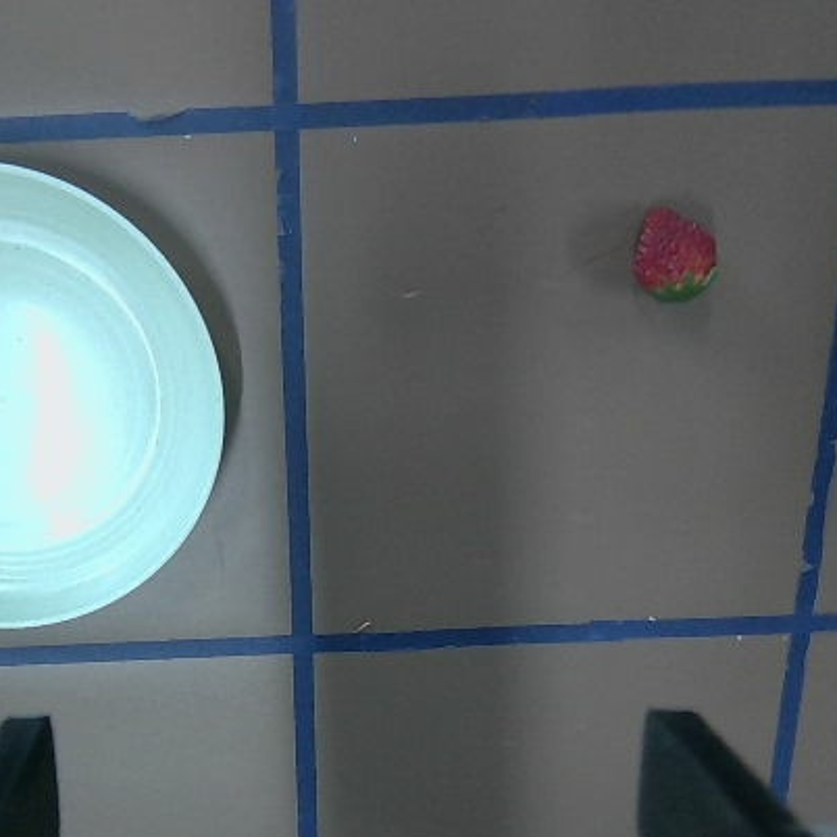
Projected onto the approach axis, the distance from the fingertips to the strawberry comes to 25.5 centimeters.
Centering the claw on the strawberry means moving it 14.1 centimeters right and 8.7 centimeters up.
